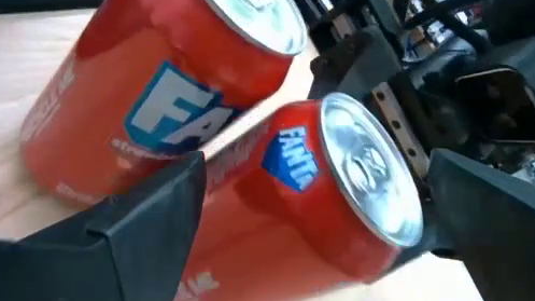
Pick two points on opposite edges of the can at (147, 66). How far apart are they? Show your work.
Real span ≈ 5.6 cm
Endpoints: (102, 4), (203, 142)
Span in pixels = √((203 − 102)² + (142 − 4)²) = 171 px
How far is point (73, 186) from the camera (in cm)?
14.5
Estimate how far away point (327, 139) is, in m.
0.102
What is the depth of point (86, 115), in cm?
12.2
